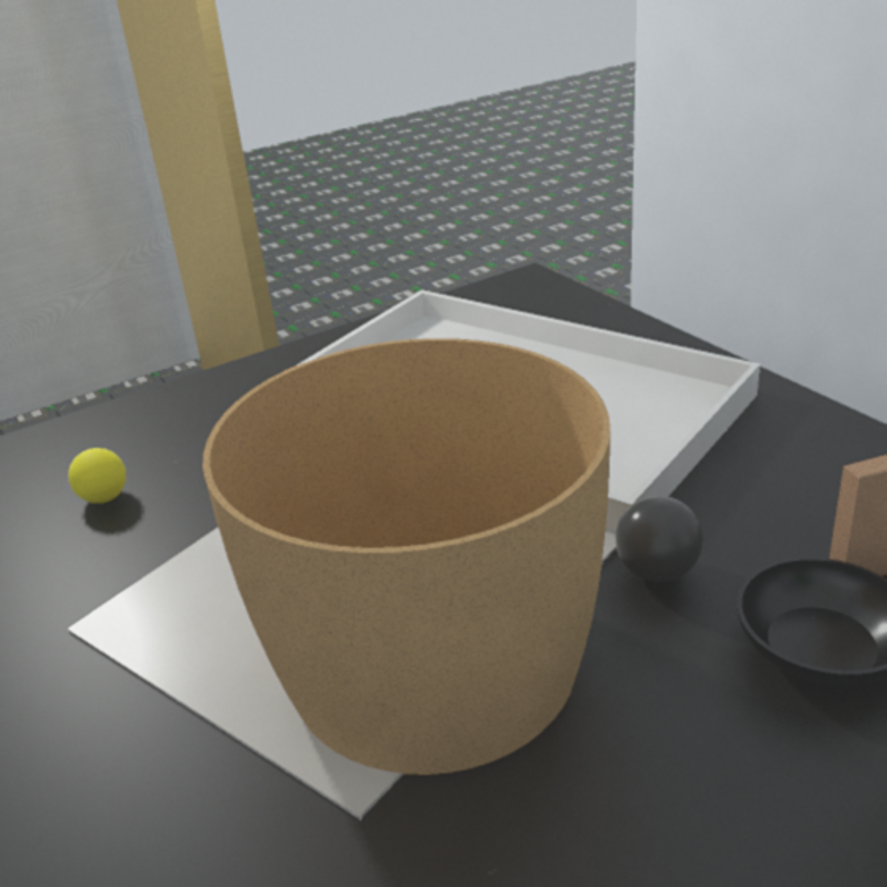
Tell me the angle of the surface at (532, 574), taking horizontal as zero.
~88°
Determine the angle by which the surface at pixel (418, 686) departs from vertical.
~6°
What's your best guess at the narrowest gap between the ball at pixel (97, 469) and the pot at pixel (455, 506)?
~0.202 m
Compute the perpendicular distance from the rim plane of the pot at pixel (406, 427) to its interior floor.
~0.145 m
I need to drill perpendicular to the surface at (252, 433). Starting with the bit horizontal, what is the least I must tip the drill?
~1°
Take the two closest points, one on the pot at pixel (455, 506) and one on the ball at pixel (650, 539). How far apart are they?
~0.040 m
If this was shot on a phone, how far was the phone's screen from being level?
~58°
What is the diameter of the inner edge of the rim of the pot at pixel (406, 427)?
~0.188 m
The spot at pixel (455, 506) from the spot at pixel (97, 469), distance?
~0.271 m
